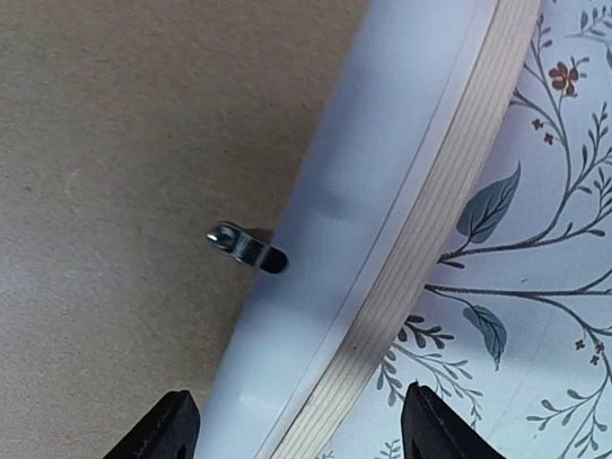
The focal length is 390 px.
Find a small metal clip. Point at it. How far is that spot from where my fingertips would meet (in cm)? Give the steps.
Where the fingertips would meet: pixel (297, 410), depth ≈ 9.3 cm
Small metal clip: pixel (230, 238), depth ≈ 12.4 cm
Ahead = object depth − fingertip depth = 12.4 − 9.3 = 3.1 cm
Right of the fingertips ≈ -2.1 cm
Down from the fingertips ≈ -4.4 cm
Total distance = √(ahead² + right² + down²) = √(3.1² + (-2.1)² + (-4.4)²) = 5.8 cm
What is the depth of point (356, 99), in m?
0.14
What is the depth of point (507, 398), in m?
0.12
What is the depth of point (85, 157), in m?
0.11
